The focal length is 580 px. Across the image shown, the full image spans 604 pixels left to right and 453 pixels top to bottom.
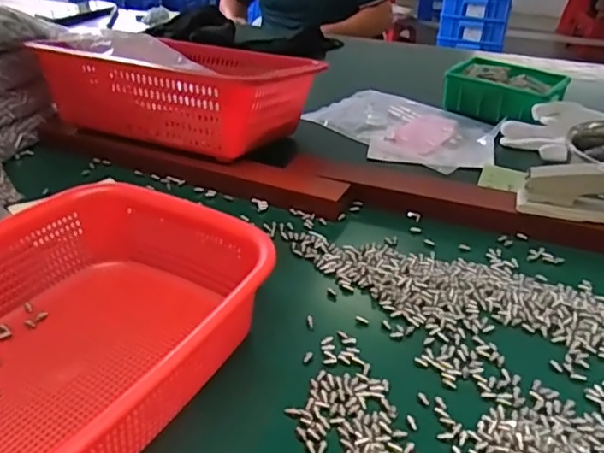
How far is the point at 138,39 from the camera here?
0.73 meters

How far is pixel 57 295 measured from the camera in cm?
46.2

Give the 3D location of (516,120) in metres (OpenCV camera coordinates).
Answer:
(0.272, -0.135, 0.736)

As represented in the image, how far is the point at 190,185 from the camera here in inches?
24.42

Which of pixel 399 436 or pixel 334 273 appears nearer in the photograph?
pixel 399 436

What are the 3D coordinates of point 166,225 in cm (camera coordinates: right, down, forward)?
(-10.9, -0.1, 46.7)

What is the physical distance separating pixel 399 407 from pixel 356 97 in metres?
0.55

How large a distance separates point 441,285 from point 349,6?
139.0 centimetres

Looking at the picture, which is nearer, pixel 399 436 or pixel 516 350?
pixel 399 436

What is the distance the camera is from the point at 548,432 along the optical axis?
1.174 feet

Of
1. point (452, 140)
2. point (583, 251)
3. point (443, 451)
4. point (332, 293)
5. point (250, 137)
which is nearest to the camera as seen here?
point (443, 451)

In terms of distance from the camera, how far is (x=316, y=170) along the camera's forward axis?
24.46 inches

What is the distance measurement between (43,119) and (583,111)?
669 millimetres

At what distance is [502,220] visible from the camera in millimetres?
554

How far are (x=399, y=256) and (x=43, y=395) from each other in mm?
301

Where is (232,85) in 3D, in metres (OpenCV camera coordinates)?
(-0.069, -0.141, 0.577)

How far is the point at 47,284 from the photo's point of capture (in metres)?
0.47

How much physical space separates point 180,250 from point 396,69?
0.78 m

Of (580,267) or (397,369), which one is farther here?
(580,267)

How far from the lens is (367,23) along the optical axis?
69.05 inches

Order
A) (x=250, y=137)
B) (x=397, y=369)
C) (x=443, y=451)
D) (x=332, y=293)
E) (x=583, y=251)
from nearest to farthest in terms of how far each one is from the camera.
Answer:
(x=443, y=451) → (x=397, y=369) → (x=332, y=293) → (x=583, y=251) → (x=250, y=137)

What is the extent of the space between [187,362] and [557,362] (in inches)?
10.18

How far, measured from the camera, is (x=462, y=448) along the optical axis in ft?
1.15
